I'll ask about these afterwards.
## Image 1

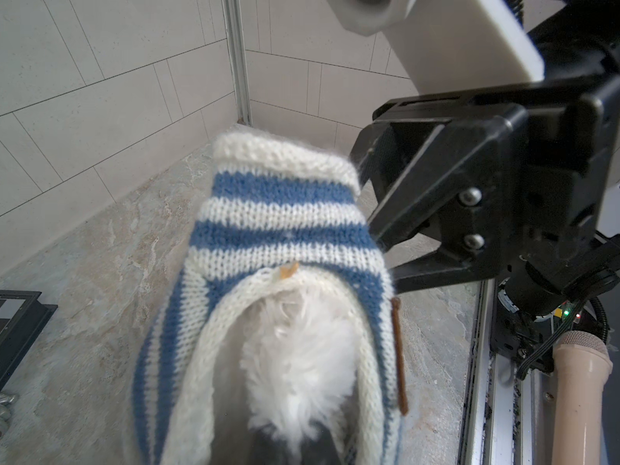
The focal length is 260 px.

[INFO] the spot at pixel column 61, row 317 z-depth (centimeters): 36.6
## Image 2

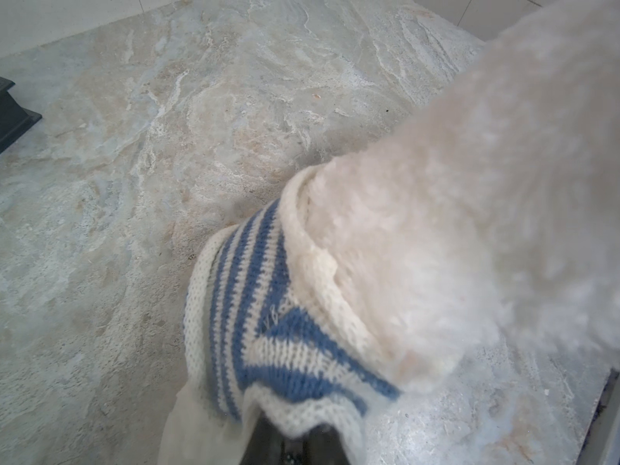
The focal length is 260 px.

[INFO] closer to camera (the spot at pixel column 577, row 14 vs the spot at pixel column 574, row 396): spot at pixel column 577, row 14
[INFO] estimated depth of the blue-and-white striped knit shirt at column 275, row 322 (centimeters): 7.8
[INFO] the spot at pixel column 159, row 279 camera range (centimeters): 22.0
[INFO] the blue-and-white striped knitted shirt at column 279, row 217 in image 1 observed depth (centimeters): 8.3
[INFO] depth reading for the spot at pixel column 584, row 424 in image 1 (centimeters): 29.0
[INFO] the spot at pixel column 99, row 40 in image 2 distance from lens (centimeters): 36.3
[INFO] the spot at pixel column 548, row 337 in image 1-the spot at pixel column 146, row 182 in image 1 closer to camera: spot at pixel column 548, row 337 in image 1
